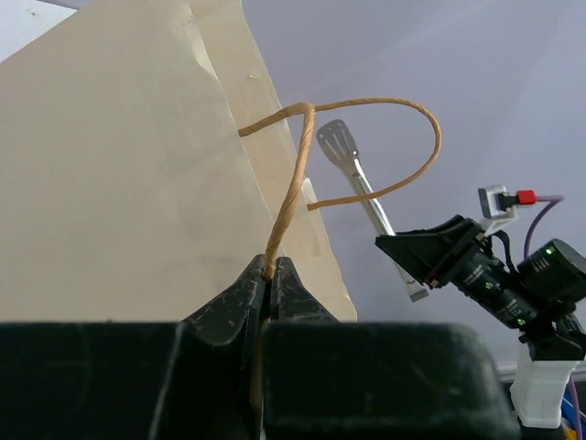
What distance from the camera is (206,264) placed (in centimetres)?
19.5

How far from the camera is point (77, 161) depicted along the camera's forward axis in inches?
7.64

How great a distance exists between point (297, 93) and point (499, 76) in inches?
15.33

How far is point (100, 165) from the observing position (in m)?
0.19

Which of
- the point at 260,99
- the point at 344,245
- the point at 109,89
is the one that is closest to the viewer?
the point at 109,89

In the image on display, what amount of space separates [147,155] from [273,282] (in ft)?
0.39

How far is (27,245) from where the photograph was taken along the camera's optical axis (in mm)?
207

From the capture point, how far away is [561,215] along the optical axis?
2.374 ft

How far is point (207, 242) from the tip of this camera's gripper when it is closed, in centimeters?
5.8

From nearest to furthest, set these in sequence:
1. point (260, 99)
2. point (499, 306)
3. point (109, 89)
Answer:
point (109, 89)
point (260, 99)
point (499, 306)

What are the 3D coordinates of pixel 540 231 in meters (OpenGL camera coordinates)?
(0.532, -0.017, -0.742)

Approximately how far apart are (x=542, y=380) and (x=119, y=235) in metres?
0.56

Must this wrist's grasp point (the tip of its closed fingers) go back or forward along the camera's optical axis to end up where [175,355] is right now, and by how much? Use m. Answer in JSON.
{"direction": "back", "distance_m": 0.112}

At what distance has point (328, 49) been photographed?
725mm

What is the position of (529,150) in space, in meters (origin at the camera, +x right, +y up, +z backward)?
(0.475, 0.142, -0.693)

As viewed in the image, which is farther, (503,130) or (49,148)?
(503,130)

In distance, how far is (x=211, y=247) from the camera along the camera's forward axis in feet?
0.64

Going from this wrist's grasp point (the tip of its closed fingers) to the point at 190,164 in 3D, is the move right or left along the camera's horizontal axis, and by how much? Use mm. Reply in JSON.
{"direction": "left", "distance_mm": 45}

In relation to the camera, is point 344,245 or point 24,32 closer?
point 24,32

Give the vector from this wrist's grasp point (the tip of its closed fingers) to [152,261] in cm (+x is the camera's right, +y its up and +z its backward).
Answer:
(-6.8, -0.4, -4.8)

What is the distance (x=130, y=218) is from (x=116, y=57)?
0.08 metres

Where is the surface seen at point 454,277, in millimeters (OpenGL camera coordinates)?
(214, -68, -454)

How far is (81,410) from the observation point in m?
0.03

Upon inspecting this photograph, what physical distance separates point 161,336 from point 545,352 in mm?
560

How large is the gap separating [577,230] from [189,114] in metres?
0.84

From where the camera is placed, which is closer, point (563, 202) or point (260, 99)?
point (260, 99)

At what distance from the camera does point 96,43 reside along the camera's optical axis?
0.599 feet
